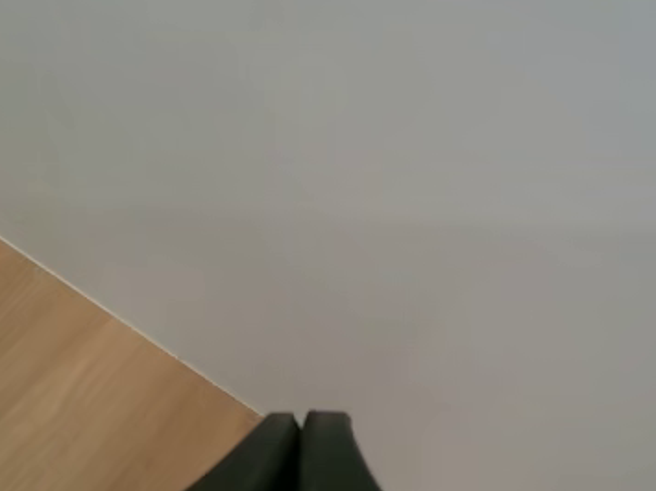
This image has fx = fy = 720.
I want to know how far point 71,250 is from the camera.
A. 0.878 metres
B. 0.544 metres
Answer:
B.
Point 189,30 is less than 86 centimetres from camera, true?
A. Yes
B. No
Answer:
A.
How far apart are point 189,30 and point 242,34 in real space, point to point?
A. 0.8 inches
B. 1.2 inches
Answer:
B.
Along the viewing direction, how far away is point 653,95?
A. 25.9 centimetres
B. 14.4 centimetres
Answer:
A.
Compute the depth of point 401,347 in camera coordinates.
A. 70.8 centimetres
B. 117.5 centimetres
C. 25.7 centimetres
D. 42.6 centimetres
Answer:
D.
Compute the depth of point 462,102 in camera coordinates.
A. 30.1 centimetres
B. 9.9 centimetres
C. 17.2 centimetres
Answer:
A.
